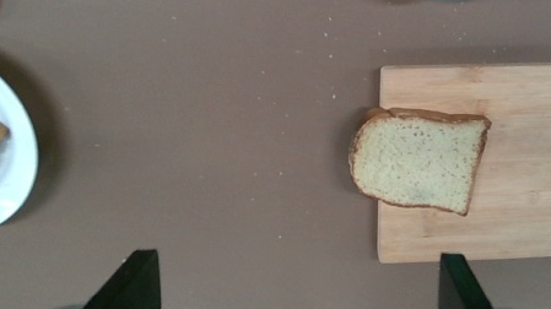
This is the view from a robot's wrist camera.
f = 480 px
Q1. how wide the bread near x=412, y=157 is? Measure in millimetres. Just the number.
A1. 140

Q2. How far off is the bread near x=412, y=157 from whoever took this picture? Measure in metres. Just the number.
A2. 0.511

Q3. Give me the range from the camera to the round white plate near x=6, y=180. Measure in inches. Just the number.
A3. 20.2

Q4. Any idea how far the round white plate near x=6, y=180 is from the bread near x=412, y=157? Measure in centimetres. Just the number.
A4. 44.2

